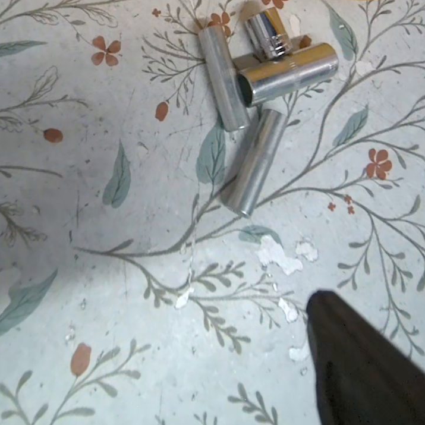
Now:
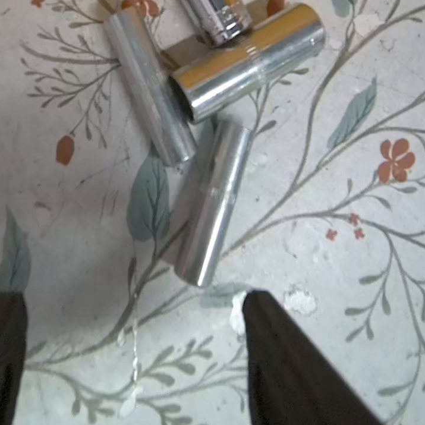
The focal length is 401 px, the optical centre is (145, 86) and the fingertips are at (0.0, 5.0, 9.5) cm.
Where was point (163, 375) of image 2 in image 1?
[209, 283]
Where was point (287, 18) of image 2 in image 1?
[316, 50]
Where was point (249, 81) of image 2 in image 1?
[288, 84]
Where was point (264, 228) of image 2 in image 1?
[286, 192]
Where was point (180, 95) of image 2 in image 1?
[245, 84]
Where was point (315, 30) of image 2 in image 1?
[333, 60]
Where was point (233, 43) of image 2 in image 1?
[280, 58]
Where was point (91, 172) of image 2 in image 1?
[176, 129]
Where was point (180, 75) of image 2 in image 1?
[245, 72]
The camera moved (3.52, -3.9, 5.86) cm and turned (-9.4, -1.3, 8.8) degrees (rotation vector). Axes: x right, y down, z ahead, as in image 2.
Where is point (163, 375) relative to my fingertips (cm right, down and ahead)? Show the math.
Match in image 1: (209, 283)
Lens distortion: small
With the camera's turn undone = (209, 283) rotated by (9.4, 1.3, -8.8) degrees = (237, 196)
Disparity in y = 196 - 375 = -179 px
Pixels from centre = 196 - 86 = 110 px
Depth = (focal length × move down - pixels from centre × move ahead) / disparity = (401 × (-3.9) - 110 × 5.86) / (-179) = (-1563.9 - 644.6) / (-179) = -2208.5 / (-179) = 12.3 cm
Right of the camera ≈ 0.6 cm
Down from the camera ≈ 8.3 cm
Offset = (right, down, depth) - fingertips = (0.6, 8.3, 12.3) - (0.0, 5.0, 9.5) = (0.6, 3.3, 2.8) cm
Between the fingers? no
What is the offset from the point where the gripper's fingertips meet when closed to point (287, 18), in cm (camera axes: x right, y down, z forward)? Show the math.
Match in image 1: (316, 50)
Lens distortion: small
With the camera's turn undone = (316, 50) rotated by (9.4, 1.3, -8.8) degrees = (320, -46)
Disparity in y = -46 - 18 = -64 px
Pixels from centre = -46 - 86 = -132 px
Depth = (focal length × move down - pixels from centre × move ahead) / disparity = (401 × (-3.9) - (-132) × 5.86) / (-64) = (-1563.9 - (-773.52)) / (-64) = -790.38 / (-64) = 12.3 cm
Right of the camera = (x - centre x) × depth / focal length = (287 - 145) × 12.3 / 401 = 4.4 cm
Down from the camera = (y - centre y) × depth / focal length = (18 - 86) × 12.3 / 401 = -2.1 cm
Offset = (right, down, depth) - fingertips = (4.4, -2.1, 12.3) - (0.0, 5.0, 9.5) = (4.4, -7.1, 2.8) cm
Between the fingers? no
